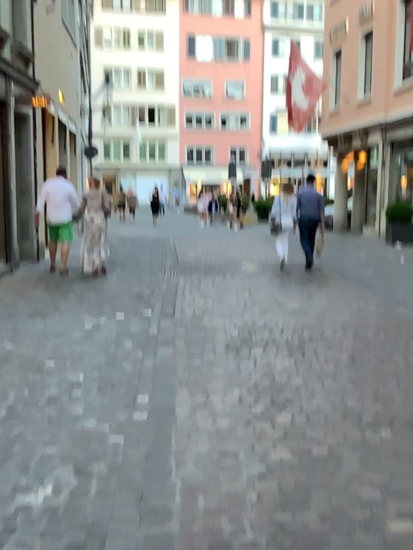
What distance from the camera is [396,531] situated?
2900mm

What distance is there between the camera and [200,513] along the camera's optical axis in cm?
305

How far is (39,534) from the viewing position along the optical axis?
9.42 feet

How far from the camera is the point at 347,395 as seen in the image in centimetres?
430

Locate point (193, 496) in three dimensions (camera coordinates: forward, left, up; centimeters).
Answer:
(319, 6, -95)

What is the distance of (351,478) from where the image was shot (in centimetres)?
332

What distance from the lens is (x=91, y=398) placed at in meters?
4.70

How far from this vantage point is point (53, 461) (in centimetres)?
369

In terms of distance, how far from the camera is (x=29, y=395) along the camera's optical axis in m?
4.81

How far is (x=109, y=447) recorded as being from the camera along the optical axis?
3.90 metres

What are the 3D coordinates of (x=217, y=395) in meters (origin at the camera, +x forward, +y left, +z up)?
(4.48, -0.07, -0.72)
